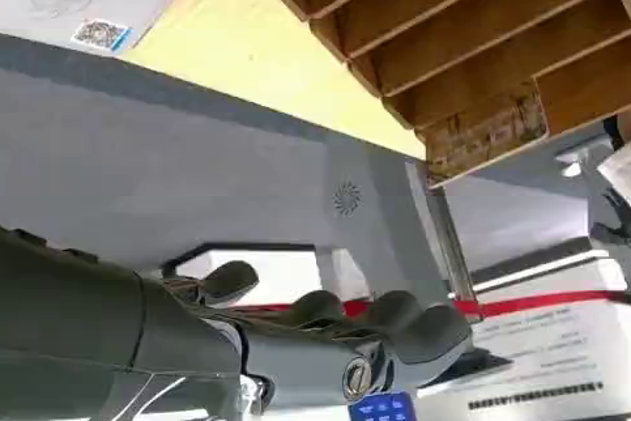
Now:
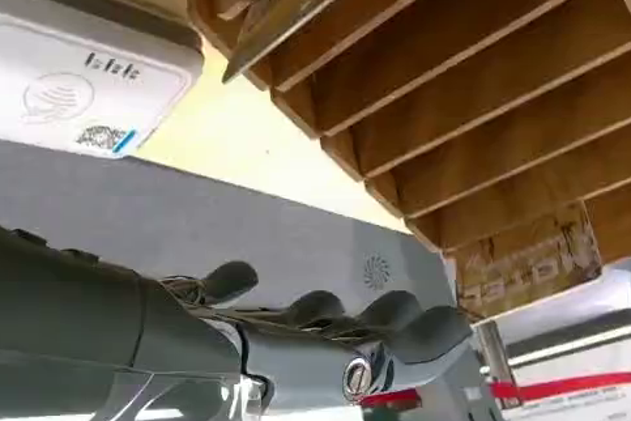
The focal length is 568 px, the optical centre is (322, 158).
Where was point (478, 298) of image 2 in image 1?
[445, 163]
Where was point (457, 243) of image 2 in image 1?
[428, 121]
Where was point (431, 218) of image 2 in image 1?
[406, 96]
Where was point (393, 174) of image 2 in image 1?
[373, 55]
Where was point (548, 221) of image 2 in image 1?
[504, 97]
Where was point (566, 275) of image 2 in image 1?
[518, 137]
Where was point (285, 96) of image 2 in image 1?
out of view
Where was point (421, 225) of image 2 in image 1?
[396, 103]
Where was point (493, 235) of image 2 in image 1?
[458, 113]
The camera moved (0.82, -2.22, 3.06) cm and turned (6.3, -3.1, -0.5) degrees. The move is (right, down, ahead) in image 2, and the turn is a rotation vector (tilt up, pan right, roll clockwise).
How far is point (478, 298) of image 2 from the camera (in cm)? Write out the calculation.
Same point in image 1: (445, 163)
Lens distortion: small
With the camera's turn undone = (445, 163) rotated by (-6.3, 3.1, 0.5) degrees = (478, 228)
Shift in y = 228 - 298 = -70 px
Pixels from centre = 228 - 158 = 70 px
Depth = (focal length * move down - pixels from centre * move ahead) / shift = (568 * (-2.22) - 70 * 3.06) / (-70) = (-1260.96 - 214.2) / (-70) = -1475.16 / (-70) = 21.1 cm
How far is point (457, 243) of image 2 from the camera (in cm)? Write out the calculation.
Same point in image 1: (428, 121)
Lens distortion: small
With the camera's turn undone = (428, 121) rotated by (-6.3, 3.1, 0.5) degrees = (460, 185)
Shift in y = 185 - 243 = -58 px
Pixels from centre = 185 - 158 = 27 px
Depth = (focal length * move down - pixels from centre * move ahead) / shift = (568 * (-2.22) - 27 * 3.06) / (-58) = (-1260.96 - 82.62) / (-58) = -1343.58 / (-58) = 23.2 cm
